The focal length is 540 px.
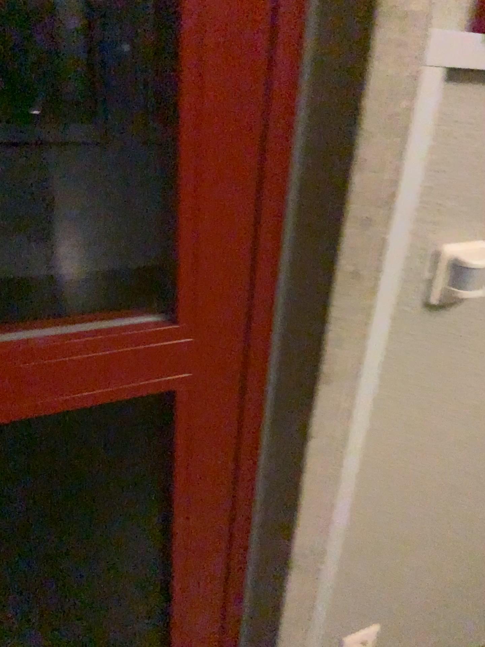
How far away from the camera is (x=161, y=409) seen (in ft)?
7.11

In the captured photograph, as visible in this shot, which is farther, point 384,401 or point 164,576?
point 164,576

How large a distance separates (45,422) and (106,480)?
0.43 meters

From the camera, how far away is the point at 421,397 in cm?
82

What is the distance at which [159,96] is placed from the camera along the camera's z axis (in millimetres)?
3062

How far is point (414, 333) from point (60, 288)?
9.55ft

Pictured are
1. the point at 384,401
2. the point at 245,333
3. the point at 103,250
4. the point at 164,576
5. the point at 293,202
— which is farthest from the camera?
the point at 103,250

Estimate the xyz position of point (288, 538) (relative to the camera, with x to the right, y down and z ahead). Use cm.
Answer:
(7, 34, 82)

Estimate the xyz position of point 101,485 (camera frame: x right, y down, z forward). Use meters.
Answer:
(-0.49, 0.59, 1.87)

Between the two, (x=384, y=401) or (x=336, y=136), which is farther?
(x=384, y=401)

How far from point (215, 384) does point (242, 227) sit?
0.21 metres

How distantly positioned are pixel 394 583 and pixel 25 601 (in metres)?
1.03

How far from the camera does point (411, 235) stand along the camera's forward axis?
0.66m

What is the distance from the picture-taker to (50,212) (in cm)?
313

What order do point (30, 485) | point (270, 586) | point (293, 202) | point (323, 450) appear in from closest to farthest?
point (293, 202), point (323, 450), point (270, 586), point (30, 485)

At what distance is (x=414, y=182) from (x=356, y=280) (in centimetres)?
13

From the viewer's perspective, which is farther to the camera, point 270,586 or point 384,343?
point 270,586

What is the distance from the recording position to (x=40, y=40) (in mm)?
2719

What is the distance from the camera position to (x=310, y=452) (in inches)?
28.4

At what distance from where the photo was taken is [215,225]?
1.95 ft

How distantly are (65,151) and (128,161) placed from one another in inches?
14.3

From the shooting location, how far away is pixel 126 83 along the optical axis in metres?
2.99

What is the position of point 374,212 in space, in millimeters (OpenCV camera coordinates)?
(144, -113, 583)
